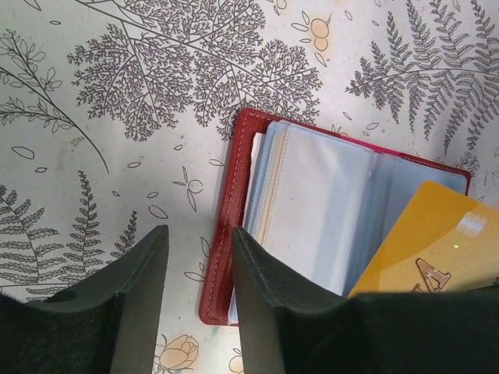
Query: teleop check: sideways distance from claw to the gold credit card located at (457, 247)?
Result: right by 11.9 cm
